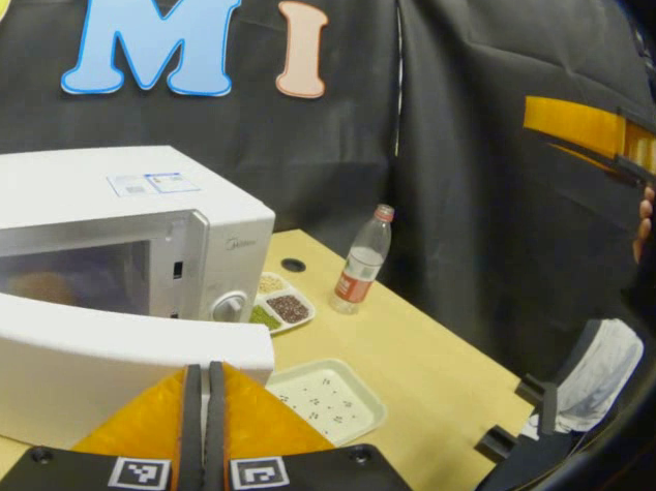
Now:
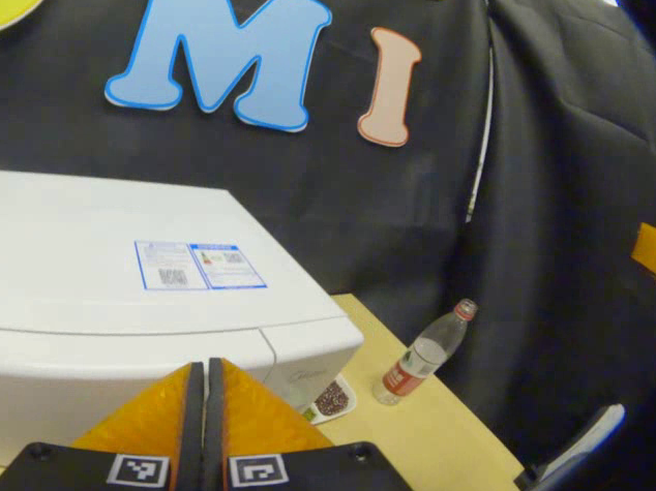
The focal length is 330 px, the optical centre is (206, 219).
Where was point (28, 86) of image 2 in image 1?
[0, 86]
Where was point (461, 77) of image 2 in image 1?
[372, 31]
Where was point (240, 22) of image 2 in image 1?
[164, 14]
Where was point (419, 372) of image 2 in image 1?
[362, 275]
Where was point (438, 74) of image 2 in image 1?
[347, 33]
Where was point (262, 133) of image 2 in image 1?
[194, 100]
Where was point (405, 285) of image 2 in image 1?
[349, 217]
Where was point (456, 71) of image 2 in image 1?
[365, 28]
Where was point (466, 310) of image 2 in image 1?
[385, 214]
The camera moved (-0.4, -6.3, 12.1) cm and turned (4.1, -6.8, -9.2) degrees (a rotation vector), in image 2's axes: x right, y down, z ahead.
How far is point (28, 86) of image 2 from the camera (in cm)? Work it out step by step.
Match in image 1: (0, 86)
Lens distortion: too large to triangulate
Estimated depth ≈ 39.8 cm
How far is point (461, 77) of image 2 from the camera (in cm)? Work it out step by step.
Match in image 1: (372, 31)
Lens distortion: too large to triangulate
Estimated depth ≈ 62.5 cm
